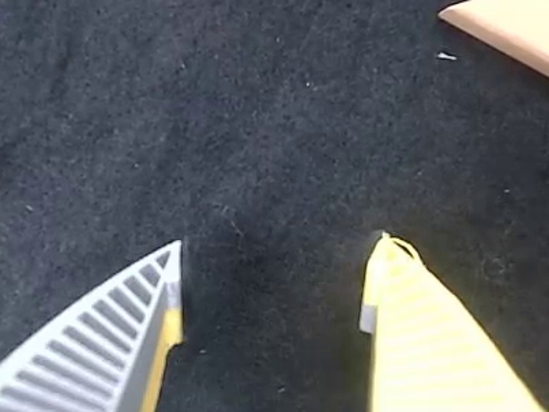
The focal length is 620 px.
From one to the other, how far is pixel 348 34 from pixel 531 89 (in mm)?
44

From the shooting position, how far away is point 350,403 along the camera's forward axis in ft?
0.484

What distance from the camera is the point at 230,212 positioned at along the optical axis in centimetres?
14.1

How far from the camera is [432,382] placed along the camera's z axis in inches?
3.95

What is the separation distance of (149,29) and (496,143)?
8.4 centimetres

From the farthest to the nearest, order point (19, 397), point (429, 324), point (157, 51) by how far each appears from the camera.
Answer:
point (157, 51), point (429, 324), point (19, 397)

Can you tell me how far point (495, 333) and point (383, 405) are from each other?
2.60 inches

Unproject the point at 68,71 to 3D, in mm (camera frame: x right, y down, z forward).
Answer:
(-46, -30, 135)

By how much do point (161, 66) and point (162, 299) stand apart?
0.056 m

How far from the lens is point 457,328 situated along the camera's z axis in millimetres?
114

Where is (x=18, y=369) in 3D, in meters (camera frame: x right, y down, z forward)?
(-0.037, 0.023, 0.088)

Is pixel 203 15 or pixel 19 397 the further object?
pixel 203 15

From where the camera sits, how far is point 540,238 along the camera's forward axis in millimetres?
150

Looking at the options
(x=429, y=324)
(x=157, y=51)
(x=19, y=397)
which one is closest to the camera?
(x=19, y=397)

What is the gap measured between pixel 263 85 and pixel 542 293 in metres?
0.080

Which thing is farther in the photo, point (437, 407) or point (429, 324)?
point (429, 324)

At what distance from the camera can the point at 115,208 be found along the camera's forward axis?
13.8 cm

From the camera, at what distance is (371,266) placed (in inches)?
5.39

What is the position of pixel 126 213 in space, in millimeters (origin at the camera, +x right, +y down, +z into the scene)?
(-34, 2, 138)

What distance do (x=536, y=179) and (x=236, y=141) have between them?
70mm

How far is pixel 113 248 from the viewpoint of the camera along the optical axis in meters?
0.138

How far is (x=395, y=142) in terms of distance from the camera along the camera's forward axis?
5.71 inches
